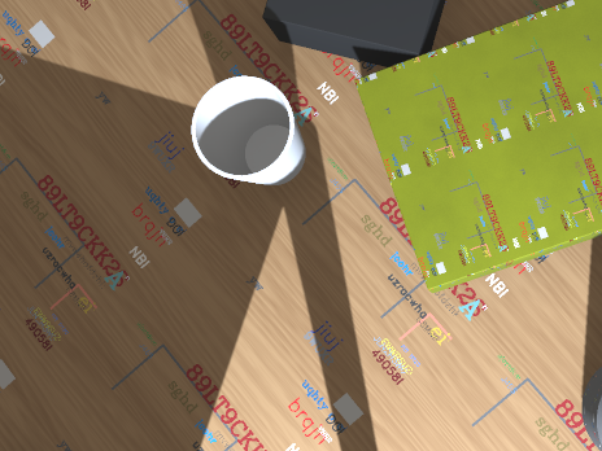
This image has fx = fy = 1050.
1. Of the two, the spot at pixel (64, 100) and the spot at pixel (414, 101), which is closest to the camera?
spot at pixel (414, 101)
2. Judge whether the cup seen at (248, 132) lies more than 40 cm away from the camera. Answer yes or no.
yes
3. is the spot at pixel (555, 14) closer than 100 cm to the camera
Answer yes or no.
yes
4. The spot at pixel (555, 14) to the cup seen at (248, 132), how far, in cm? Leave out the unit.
25
